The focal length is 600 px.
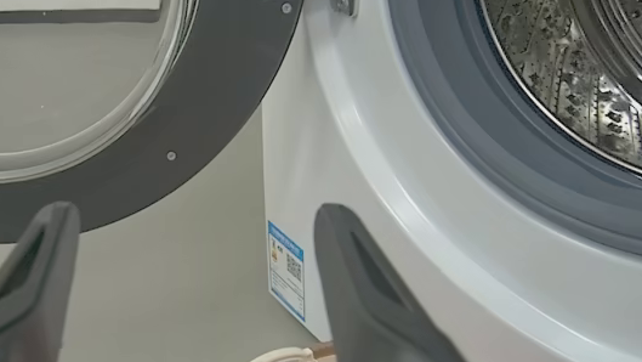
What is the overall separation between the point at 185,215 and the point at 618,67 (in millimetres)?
620

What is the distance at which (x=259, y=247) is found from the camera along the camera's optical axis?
90.1 cm

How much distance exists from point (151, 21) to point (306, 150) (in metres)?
0.206

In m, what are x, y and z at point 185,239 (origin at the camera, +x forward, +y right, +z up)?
(0.908, -0.210, -0.092)

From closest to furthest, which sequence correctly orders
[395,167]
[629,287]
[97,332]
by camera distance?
[629,287]
[395,167]
[97,332]

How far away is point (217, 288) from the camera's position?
0.814m

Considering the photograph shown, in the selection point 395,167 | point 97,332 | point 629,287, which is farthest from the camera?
point 97,332

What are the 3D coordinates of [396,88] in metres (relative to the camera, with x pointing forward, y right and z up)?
(0.491, 0.057, 0.074)

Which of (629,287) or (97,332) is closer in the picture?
(629,287)

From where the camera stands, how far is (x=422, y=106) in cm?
47.7

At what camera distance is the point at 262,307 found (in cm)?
78.7

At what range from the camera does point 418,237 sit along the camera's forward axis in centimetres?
50.3

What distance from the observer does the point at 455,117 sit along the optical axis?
18.09 inches

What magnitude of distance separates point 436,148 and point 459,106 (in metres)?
0.040

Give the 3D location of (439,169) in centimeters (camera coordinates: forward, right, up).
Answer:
(48.4, 8.7, 0.9)

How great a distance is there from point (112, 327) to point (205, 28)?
457 millimetres

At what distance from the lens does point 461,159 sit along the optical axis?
18.30 inches

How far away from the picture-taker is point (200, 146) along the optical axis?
0.502 m

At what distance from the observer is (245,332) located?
29.34 inches

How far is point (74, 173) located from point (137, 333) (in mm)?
335

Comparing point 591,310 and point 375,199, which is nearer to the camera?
point 591,310

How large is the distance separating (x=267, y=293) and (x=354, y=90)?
0.382 metres
